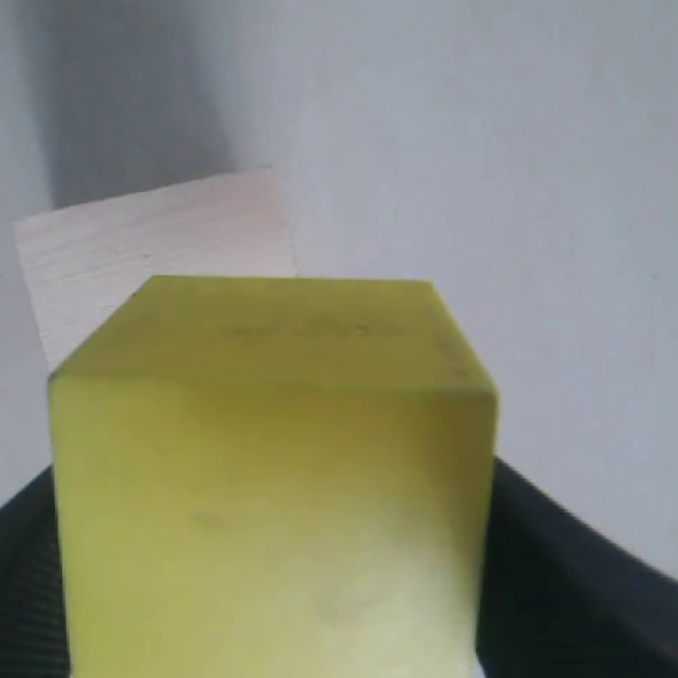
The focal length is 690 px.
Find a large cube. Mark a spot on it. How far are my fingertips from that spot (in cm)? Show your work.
Where the fingertips would meet: at (271, 506), depth ≈ 12.0 cm
Large cube: at (276, 444), depth ≈ 8.1 cm
Ahead = object depth − fingertip depth = 8.1 − 12.0 = -3.9 cm
Right of the fingertips ≈ 0.0 cm
Down from the fingertips ≈ -1.8 cm
Total distance = √(ahead² + right² + down²) = √((-3.9)² + 0.0² + (-1.8)²) = 4.3 cm
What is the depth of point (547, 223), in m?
0.309
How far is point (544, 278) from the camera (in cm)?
30.9
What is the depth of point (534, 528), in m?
0.083
